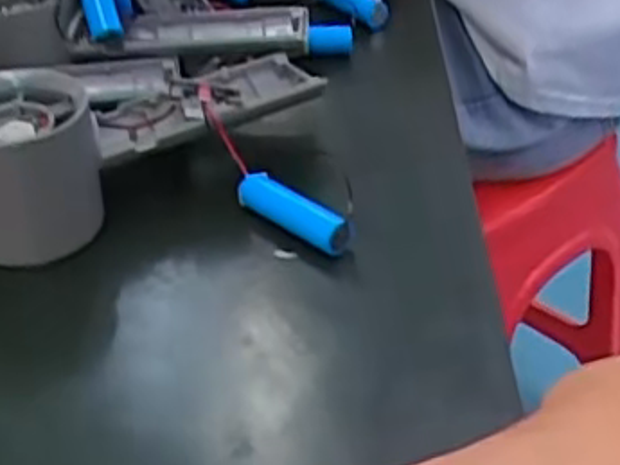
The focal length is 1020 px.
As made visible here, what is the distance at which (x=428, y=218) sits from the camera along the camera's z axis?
0.840 metres

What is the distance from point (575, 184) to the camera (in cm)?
91.7

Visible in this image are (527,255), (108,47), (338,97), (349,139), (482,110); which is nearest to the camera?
(108,47)

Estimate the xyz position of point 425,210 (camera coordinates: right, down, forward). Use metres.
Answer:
(0.092, -0.017, 0.827)

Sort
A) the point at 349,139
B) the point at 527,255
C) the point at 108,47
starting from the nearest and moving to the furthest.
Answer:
the point at 108,47 < the point at 349,139 < the point at 527,255

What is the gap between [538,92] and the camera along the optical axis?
78.8 centimetres

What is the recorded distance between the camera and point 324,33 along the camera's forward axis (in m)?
0.497

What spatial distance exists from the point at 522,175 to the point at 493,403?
22.63 inches

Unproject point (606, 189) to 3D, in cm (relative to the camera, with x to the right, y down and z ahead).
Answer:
(27.2, -3.9, 95.4)

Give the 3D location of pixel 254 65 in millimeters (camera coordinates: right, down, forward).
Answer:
(-23, -70, 428)

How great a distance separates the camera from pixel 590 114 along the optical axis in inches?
33.47

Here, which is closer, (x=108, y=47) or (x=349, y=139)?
(x=108, y=47)

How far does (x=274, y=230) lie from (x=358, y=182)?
369 millimetres

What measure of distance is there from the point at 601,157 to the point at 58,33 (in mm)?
619

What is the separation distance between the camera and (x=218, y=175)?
0.403m

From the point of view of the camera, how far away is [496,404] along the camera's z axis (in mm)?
313

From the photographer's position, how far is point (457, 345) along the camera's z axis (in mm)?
337

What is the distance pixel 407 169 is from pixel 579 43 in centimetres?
15.4

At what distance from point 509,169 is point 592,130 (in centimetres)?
8.6

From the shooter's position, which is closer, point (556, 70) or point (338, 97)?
point (338, 97)

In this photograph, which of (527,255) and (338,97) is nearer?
(338,97)

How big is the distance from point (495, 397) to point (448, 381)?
0.62 inches

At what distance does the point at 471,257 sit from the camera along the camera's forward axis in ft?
3.039
